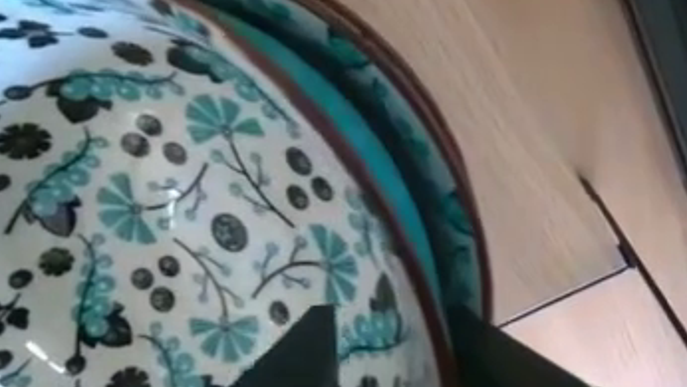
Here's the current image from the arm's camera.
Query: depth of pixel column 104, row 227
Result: It's about 141 millimeters away.
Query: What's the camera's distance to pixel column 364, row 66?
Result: About 95 millimeters.
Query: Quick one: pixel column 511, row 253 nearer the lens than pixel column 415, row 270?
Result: no
